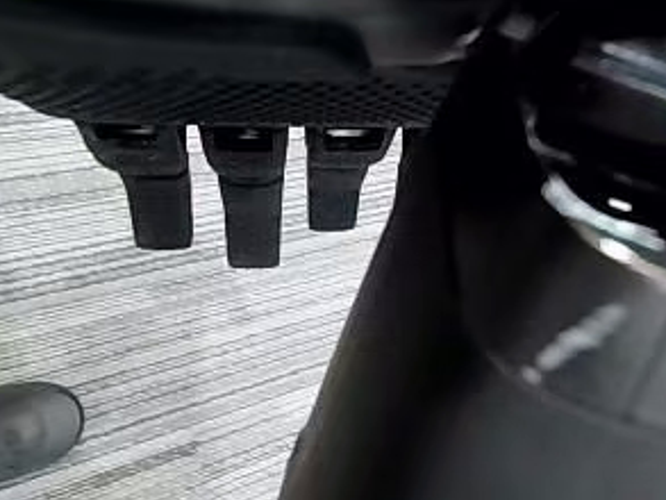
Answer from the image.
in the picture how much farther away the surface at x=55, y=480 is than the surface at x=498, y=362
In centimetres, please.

My estimate is 48.5 cm.

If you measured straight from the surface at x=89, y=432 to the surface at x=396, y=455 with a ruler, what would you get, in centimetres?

Estimated: 53.8 cm.

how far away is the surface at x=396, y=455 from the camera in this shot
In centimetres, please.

The depth is 7.4 cm.

